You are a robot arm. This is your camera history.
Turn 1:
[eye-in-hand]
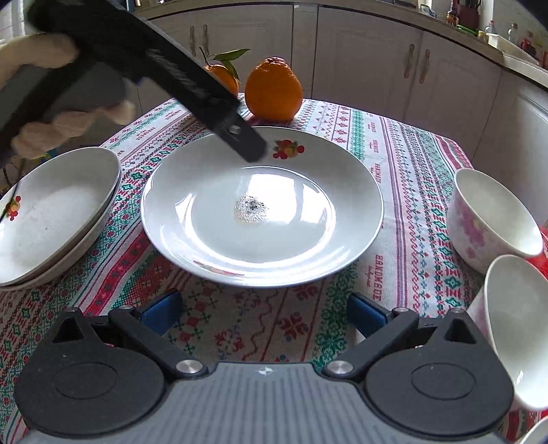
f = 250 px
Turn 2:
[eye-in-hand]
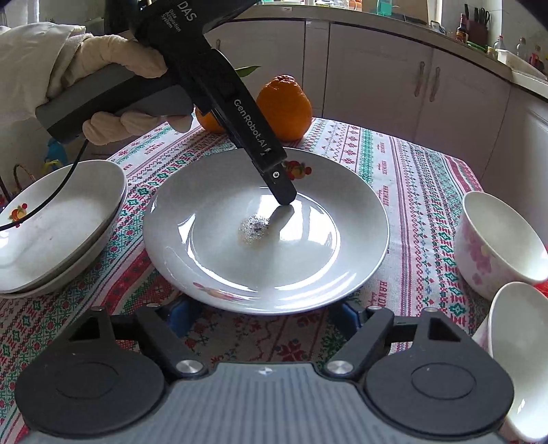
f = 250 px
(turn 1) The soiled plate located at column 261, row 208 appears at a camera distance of 0.21 meters.
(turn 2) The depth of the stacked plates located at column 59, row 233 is 0.20 meters.
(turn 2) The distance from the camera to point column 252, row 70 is 0.29 meters.
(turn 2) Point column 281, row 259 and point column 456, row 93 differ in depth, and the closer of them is point column 281, row 259.
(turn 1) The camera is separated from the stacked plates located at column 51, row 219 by 0.19 meters.
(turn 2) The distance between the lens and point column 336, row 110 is 0.87 meters.
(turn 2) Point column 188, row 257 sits 0.16 meters from the camera.
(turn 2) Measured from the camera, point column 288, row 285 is 0.15 meters away.
